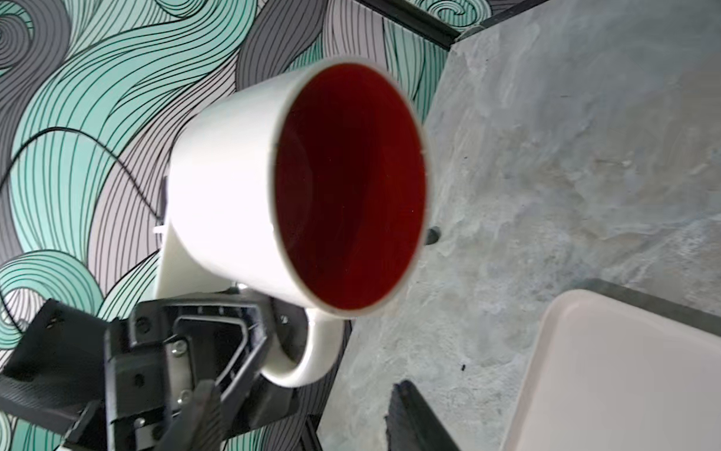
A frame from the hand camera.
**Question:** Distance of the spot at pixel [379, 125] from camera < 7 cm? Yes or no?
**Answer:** No

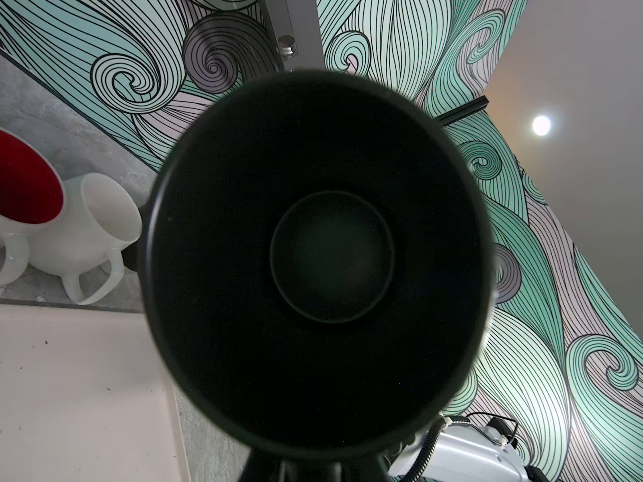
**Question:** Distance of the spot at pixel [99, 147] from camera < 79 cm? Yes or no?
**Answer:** Yes

